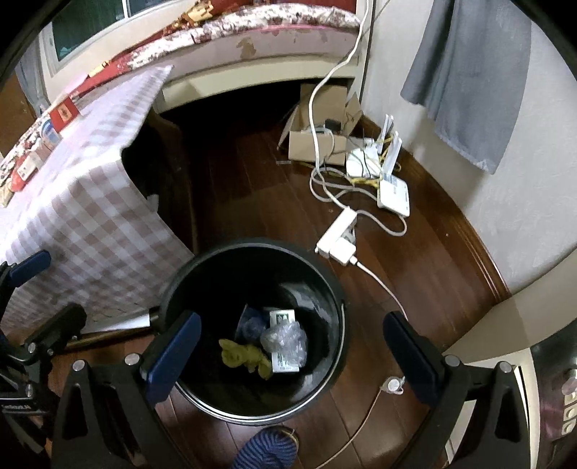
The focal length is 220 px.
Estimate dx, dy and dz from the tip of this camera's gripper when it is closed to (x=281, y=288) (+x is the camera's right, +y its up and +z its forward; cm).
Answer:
(-2.0, -4.0, 29.5)

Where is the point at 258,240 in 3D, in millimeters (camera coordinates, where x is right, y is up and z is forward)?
(-44, 11, 295)

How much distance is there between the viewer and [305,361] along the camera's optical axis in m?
0.367

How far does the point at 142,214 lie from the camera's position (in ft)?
0.569

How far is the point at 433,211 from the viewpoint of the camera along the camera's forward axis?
620mm

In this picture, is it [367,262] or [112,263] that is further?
[367,262]

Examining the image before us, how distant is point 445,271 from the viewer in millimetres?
519

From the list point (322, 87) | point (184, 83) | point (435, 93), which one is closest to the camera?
point (435, 93)

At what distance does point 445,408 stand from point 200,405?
24.6cm

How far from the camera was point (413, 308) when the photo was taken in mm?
478

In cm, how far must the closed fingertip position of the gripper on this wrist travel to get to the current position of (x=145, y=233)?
17.5

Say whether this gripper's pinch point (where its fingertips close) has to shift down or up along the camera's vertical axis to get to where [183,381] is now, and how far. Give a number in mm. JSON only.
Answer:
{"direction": "down", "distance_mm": 119}

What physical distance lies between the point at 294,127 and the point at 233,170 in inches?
11.19

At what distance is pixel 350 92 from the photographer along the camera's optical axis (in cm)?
71.8

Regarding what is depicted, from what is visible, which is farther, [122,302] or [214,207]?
[214,207]

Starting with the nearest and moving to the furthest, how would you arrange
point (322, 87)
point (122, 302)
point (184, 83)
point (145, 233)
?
point (145, 233) → point (122, 302) → point (184, 83) → point (322, 87)

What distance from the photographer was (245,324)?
0.399 m

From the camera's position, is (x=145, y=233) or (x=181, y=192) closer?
(x=145, y=233)

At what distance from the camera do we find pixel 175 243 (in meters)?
0.232

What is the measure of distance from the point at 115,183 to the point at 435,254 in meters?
0.702

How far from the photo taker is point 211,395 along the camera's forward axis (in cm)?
23.0

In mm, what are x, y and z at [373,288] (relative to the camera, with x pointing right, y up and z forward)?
(200, -96, 509)

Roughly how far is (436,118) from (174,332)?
22.30 inches

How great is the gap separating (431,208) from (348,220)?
0.353 meters

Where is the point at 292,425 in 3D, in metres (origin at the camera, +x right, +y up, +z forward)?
(0.004, -0.369, 0.357)

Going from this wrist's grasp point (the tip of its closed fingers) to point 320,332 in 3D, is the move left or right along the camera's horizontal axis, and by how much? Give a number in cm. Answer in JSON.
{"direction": "right", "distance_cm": 5.5}

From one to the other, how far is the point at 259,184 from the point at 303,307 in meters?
0.431
